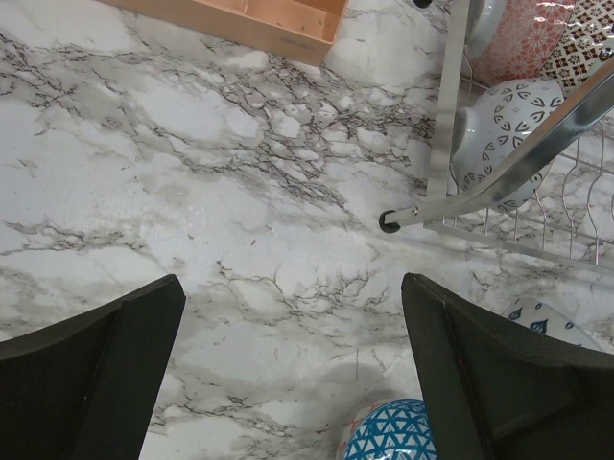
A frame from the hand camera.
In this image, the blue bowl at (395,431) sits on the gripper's right.
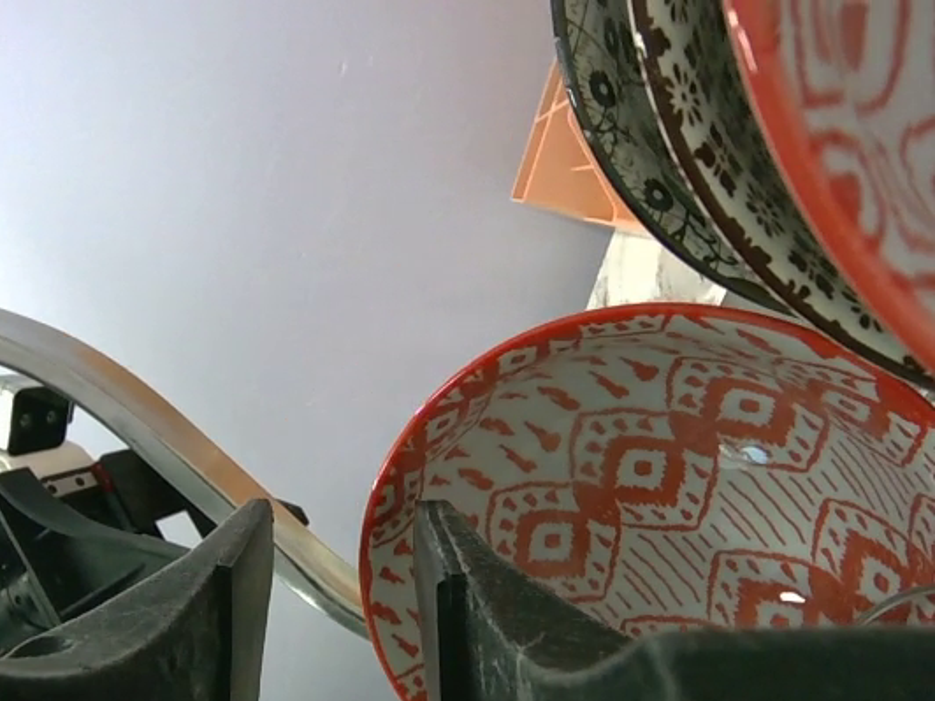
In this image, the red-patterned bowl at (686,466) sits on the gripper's right.
